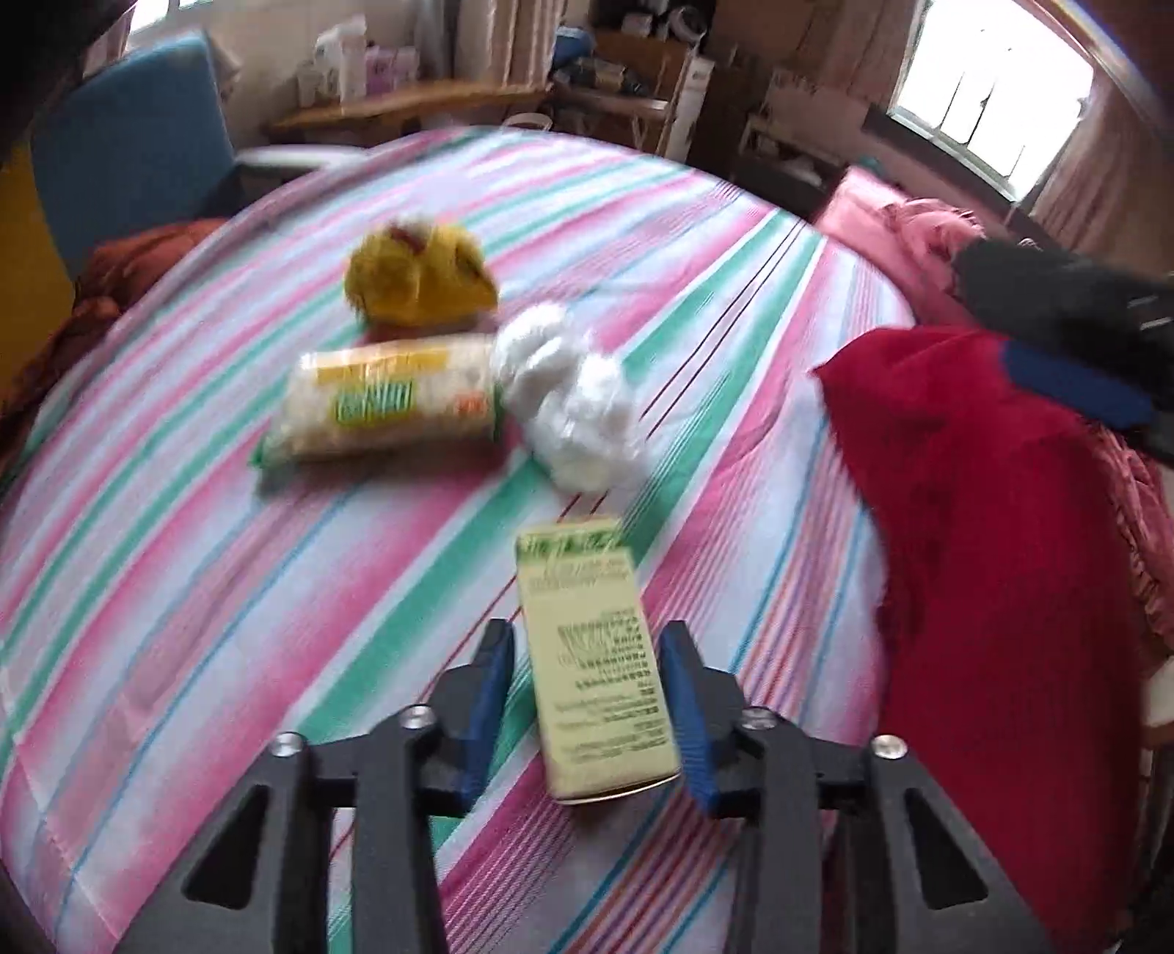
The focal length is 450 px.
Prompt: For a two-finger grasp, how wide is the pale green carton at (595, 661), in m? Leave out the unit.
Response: 0.031

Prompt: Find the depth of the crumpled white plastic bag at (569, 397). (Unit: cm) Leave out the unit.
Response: 15.3

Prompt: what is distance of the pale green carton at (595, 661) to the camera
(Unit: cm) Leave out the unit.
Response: 10.7

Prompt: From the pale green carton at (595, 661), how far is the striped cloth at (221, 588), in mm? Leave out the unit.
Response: 143

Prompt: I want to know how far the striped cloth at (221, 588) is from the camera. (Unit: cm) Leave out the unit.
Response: 12.9

